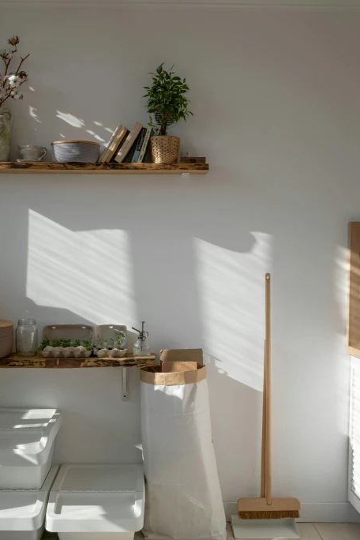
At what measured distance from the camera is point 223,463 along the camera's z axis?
9.37 ft

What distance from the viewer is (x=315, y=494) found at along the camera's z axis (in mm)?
2880

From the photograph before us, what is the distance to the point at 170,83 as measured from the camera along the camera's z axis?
104 inches

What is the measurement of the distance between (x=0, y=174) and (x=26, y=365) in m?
0.94

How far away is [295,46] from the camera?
282 cm

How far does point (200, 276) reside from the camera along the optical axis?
2831 mm

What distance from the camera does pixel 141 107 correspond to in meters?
2.78

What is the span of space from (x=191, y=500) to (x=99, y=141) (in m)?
1.73

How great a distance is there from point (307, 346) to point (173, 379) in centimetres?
75

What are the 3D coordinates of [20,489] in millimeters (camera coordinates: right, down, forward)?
(-699, 962, 2514)

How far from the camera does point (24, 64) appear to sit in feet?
9.01

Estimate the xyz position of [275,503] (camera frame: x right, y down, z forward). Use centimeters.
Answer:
(46, 111, 275)

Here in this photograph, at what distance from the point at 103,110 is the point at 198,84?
49 cm

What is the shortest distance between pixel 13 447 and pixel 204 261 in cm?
122

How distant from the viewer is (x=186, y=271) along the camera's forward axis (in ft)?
9.28

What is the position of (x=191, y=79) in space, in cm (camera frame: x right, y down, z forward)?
(6, -94, 279)

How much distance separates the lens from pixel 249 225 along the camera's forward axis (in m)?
2.84

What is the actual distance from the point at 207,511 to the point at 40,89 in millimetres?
2134
